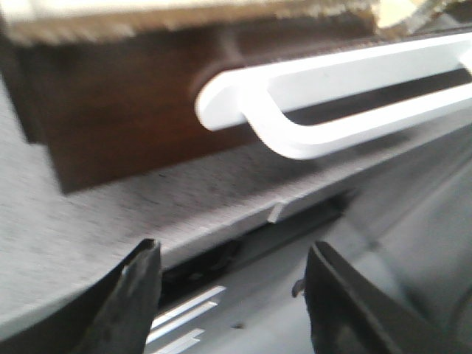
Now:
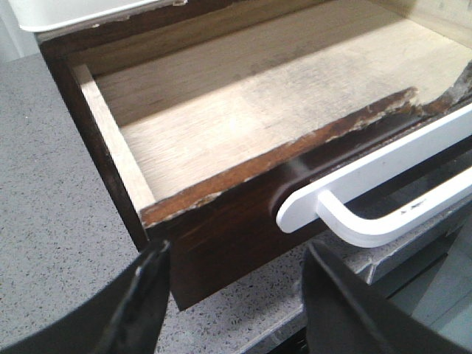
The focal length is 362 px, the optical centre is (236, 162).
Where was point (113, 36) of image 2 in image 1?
out of view
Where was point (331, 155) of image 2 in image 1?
[276, 42]
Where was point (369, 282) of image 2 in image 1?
[274, 221]
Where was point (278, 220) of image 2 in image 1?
[200, 109]
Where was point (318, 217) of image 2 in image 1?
[246, 121]
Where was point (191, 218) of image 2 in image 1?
[88, 58]
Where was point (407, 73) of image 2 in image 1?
hidden
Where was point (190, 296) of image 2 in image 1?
[75, 175]
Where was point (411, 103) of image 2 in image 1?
[372, 10]
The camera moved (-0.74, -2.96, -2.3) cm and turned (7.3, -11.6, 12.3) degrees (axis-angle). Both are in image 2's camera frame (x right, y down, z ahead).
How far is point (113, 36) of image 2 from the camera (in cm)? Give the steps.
In image 1: out of view, so can't triangulate
Depth ≈ 21.2 cm
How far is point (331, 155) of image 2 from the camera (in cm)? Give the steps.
In image 1: (276, 42)
Lens distortion: small
With the camera's turn undone = (276, 42) rotated by (-7.3, 11.6, -12.3) degrees = (327, 74)
Parallax in y = 74 − 155 = -81 px
Pixels from centre = 74 − 162 = -88 px
Depth = (focal length × move down − pixels from centre × move ahead) / parallax = (362 × (-2.96) − (-88) × (-2.3)) / (-81) = (-1071.52 − 202.4) / (-81) = -1273.92 / (-81) = 15.7 cm
